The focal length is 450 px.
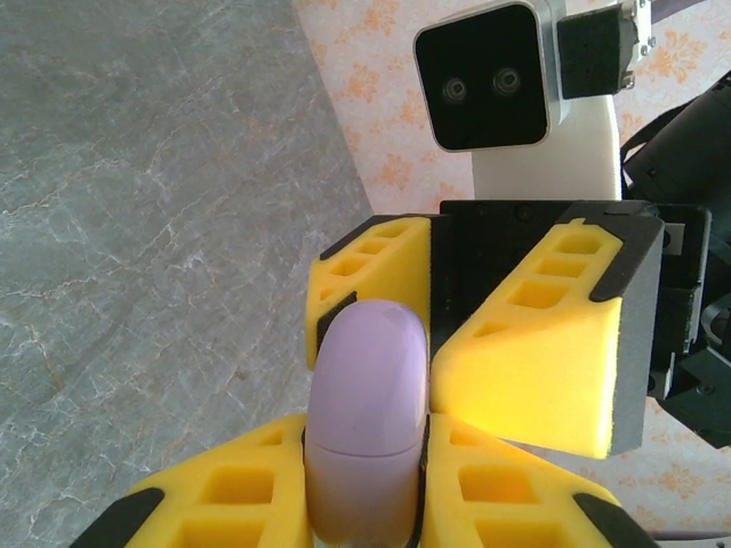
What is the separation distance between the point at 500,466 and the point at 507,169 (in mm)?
119

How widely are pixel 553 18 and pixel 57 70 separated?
1.038ft

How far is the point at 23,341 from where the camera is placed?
242 mm

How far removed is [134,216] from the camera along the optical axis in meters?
0.321

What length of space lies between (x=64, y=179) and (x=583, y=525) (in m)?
0.328

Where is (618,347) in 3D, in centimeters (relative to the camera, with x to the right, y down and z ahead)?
(5.0, 1.4, 8.7)

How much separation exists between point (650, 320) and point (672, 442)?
0.707 meters

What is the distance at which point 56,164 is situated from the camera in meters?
0.282

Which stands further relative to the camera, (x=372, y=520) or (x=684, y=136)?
(x=684, y=136)

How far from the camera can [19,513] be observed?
0.730 ft

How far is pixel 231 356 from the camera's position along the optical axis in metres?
0.364

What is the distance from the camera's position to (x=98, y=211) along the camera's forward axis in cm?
29.9

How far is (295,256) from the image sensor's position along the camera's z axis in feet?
1.553

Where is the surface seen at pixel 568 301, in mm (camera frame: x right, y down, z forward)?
(42, 5, 90)

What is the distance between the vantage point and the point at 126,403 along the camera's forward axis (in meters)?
0.281

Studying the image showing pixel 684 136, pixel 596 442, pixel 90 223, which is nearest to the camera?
pixel 596 442

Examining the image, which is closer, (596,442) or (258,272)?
(596,442)
